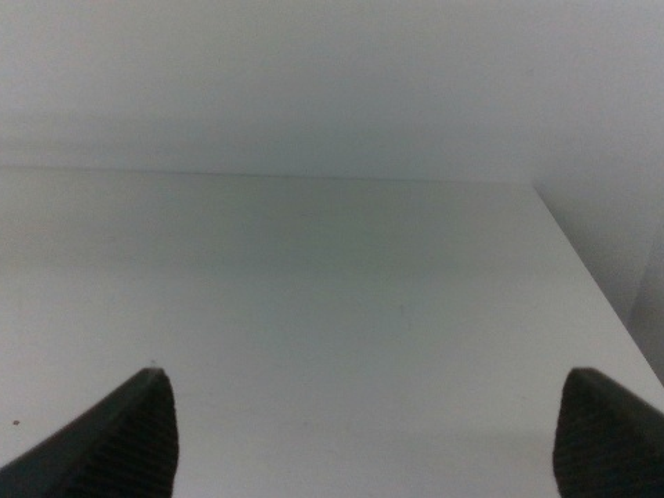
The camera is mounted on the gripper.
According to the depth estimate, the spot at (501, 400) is thirty-six centimetres from the camera.
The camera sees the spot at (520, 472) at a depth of thirty-one centimetres.
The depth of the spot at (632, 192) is sixty-six centimetres.
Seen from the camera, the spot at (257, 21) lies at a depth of fifty-seven centimetres.
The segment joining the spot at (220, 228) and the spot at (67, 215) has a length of fourteen centimetres.
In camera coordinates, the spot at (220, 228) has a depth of fifty-four centimetres.
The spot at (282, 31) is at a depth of fifty-seven centimetres.
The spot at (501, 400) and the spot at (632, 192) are forty centimetres apart.
